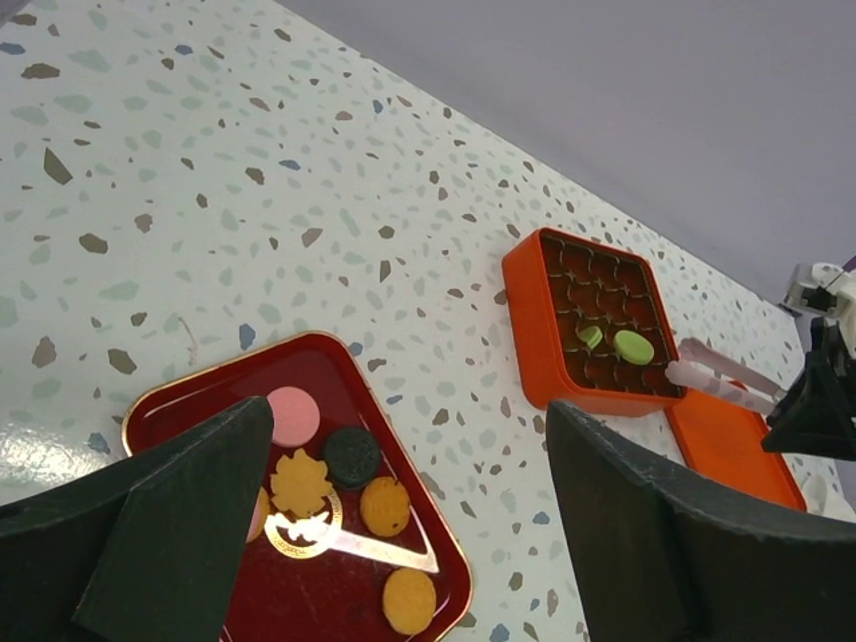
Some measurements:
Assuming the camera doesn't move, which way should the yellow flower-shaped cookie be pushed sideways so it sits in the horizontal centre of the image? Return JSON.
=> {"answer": "right"}
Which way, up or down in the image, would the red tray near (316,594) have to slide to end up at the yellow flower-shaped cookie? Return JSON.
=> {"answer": "up"}
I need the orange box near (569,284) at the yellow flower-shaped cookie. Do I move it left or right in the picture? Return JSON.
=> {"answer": "left"}
